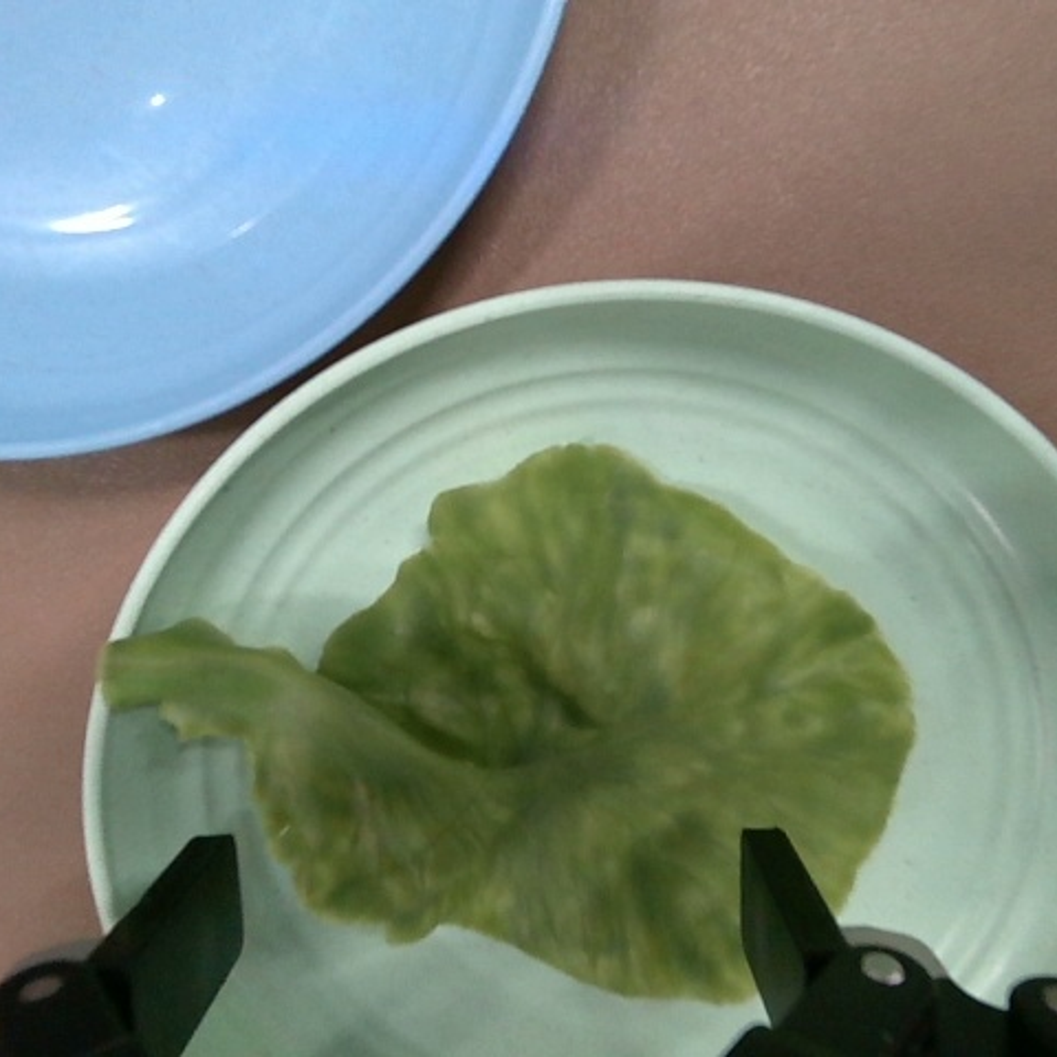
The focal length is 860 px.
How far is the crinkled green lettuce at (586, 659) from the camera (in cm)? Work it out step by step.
True span ≈ 10.3 cm
Edges: (338, 919), (728, 511)
Span in pixels = √((728 − 338)² + (919 − 511)²) = 564 px
Distance = focal length × true span ÷ span in pixels = 860 × 10.3 ÷ 564 = 15.7 cm
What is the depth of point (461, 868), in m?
0.157
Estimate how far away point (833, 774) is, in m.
0.161
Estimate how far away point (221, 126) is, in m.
0.150
